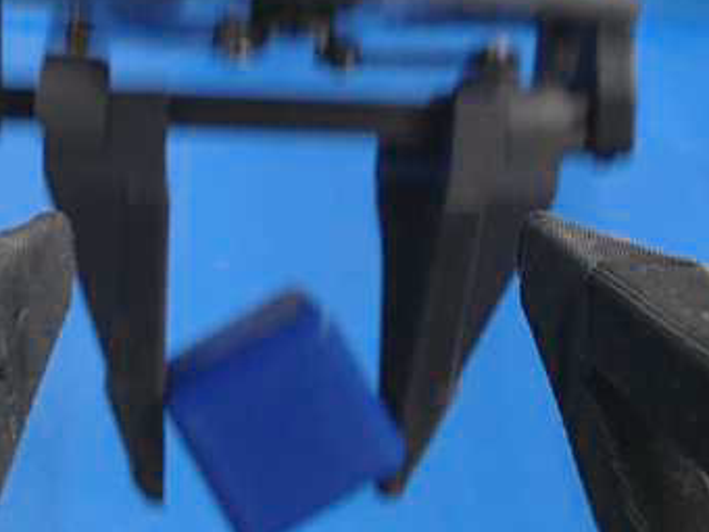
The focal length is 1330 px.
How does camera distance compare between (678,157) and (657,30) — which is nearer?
(678,157)

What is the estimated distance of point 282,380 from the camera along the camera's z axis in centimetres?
23.4

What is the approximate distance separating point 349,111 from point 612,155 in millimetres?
51

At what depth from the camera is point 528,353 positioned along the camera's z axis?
1.564 ft

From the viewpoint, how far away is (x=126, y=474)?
430mm

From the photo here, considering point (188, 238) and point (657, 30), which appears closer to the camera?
point (188, 238)

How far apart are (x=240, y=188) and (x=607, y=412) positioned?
387 millimetres

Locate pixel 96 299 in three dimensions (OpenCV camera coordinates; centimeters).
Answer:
(-4.6, 0.6, 23.6)

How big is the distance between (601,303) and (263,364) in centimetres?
11.0

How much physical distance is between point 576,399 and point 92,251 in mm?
114

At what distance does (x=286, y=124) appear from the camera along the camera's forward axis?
0.248 meters

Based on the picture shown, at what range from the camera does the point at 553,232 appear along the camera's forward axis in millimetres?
152

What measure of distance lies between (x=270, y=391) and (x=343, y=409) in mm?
13

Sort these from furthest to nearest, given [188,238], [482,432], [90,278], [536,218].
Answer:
[188,238]
[482,432]
[90,278]
[536,218]

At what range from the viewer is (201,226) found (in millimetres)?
503

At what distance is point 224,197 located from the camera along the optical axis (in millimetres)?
514

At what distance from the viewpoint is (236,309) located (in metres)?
0.477

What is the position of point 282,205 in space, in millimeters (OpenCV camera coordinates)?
(-28, -23, 514)

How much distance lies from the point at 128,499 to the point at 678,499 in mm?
313

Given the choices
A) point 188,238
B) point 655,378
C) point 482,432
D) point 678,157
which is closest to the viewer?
point 655,378

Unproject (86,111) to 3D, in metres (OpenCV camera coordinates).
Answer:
(-0.047, -0.027, 0.231)

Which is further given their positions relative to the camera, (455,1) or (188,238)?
(188,238)

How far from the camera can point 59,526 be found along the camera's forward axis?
0.415 metres
